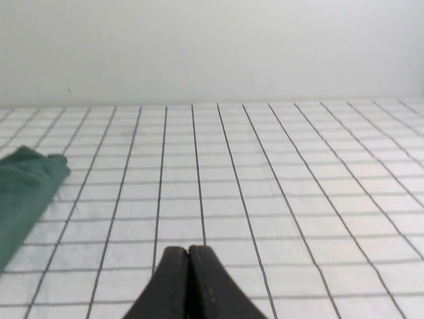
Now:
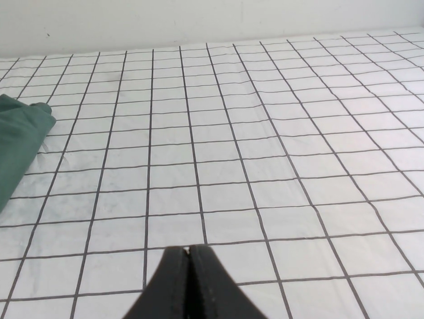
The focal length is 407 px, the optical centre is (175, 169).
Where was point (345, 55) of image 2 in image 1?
[350, 120]
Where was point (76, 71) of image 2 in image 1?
[93, 123]
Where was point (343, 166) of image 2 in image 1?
[346, 227]
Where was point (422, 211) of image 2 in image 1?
[423, 274]
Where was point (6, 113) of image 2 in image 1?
[24, 164]
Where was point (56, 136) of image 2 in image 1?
[69, 185]
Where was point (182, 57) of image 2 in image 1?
[193, 114]
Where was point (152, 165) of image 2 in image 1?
[160, 218]
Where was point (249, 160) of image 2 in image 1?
[255, 217]
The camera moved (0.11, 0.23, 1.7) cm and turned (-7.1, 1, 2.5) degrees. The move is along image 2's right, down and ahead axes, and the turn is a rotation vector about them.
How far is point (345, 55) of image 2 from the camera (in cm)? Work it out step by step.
Same point in image 1: (350, 120)
Lens distortion: small
Corrected for the turn = (350, 120) rotated by (7.1, -1, -2.5) degrees = (342, 61)
Disparity in y = 61 - 55 = 6 px, too small to triangulate
Depth: about 65.8 cm
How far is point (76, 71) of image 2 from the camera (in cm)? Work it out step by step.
Same point in image 1: (93, 123)
Lens distortion: small
Corrected for the turn = (93, 123) rotated by (7.1, -1, -2.5) degrees = (81, 75)
Disparity in x = 81 - 76 = 5 px, too small to triangulate
Depth: about 66.6 cm
